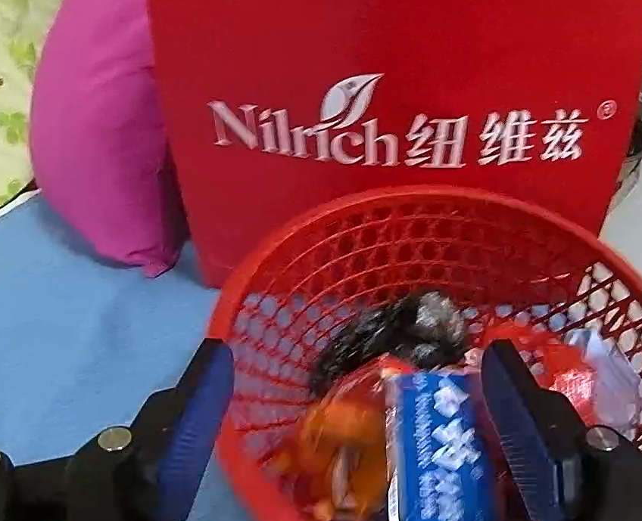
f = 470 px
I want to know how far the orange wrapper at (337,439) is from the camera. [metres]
0.196 metres
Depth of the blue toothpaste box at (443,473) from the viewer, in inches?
6.6 inches
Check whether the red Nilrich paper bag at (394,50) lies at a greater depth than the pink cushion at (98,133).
No
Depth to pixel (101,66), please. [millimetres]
396 millimetres
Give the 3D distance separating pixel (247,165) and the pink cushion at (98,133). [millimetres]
199 millimetres
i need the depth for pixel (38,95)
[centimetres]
50.4 centimetres
